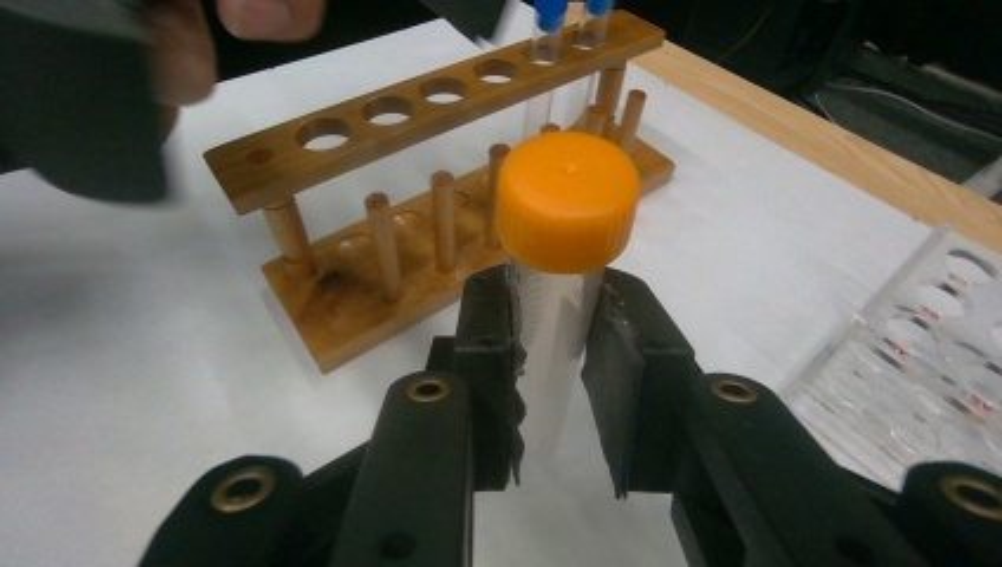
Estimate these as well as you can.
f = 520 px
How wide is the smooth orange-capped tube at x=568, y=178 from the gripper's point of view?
16 mm.
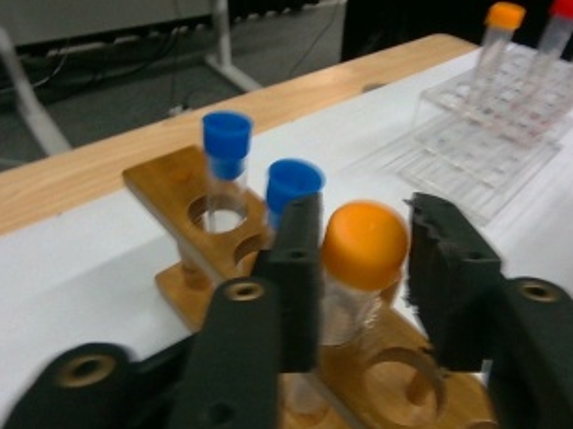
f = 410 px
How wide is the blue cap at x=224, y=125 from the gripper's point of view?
15 mm.
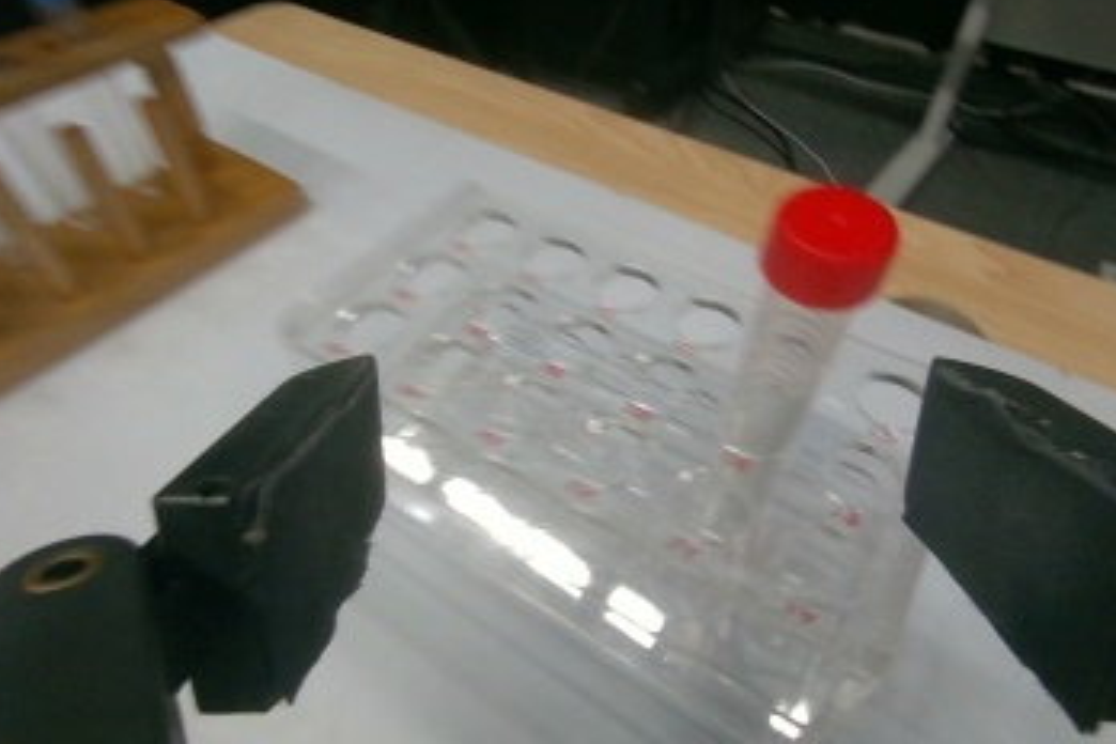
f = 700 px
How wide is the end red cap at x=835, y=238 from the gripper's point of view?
19 mm.
